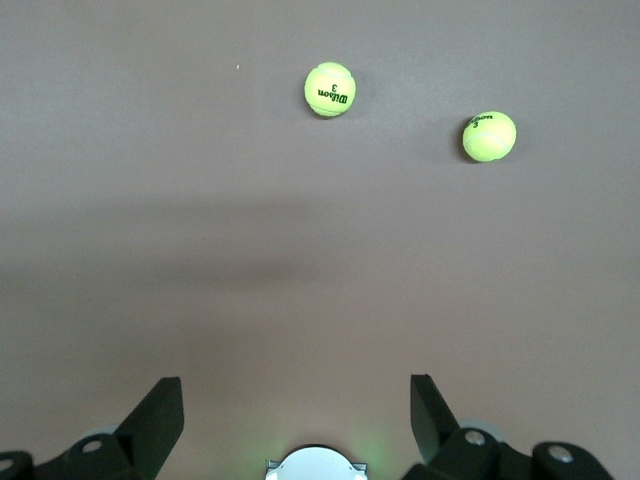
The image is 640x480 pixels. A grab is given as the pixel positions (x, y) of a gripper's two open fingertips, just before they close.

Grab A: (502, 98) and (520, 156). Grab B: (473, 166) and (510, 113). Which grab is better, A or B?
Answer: B

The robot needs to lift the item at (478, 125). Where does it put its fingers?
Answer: [[484, 167], [488, 105]]

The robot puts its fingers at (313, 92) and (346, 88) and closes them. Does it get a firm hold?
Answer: No

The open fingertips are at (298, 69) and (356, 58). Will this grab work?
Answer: No

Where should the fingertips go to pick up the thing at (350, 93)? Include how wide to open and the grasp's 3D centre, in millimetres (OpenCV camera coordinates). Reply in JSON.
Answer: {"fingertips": [[298, 92], [362, 88]], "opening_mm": 87, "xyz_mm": [10, -206, 526]}

